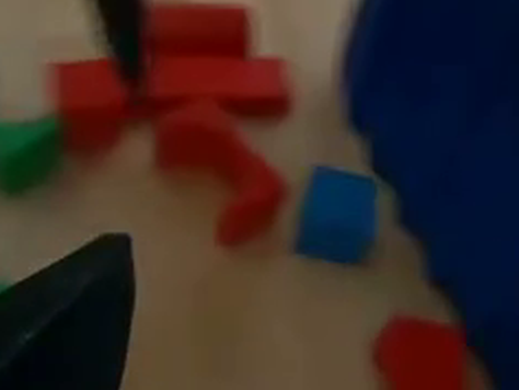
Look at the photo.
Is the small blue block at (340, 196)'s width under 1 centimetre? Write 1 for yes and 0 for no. 0
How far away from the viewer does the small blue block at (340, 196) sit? The depth is 31.7 centimetres.
